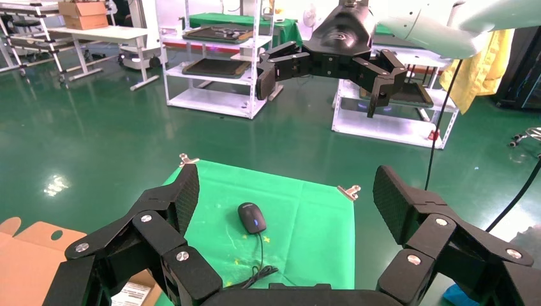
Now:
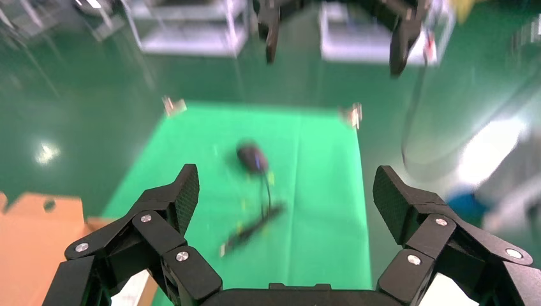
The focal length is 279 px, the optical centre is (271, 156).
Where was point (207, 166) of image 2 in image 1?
[208, 218]
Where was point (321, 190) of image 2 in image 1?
[313, 258]
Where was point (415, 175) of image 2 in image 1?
hidden
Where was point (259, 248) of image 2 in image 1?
out of view
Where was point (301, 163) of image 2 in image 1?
[297, 228]
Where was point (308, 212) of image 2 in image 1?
[298, 278]
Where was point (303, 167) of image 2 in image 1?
[299, 233]
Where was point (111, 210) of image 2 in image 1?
hidden
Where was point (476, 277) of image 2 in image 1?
on the gripper
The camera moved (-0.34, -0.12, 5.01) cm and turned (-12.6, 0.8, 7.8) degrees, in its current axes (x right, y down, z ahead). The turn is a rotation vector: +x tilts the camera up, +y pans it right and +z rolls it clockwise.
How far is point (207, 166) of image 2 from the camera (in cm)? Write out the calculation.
Match in image 1: (208, 218)
Lens distortion: small
Without the rotation = (208, 218) rotated by (12.6, -0.8, -7.8) degrees = (210, 164)
Shift in x = 210 - 207 = 3 px, too small to triangulate
Estimated depth ≈ 67.4 cm
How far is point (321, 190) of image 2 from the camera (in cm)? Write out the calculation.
Match in image 1: (313, 258)
Lens distortion: small
Without the rotation = (313, 258) rotated by (12.6, -0.8, -7.8) degrees = (316, 187)
Shift in x = 316 - 321 = -5 px, too small to triangulate
Estimated depth ≈ 61.4 cm
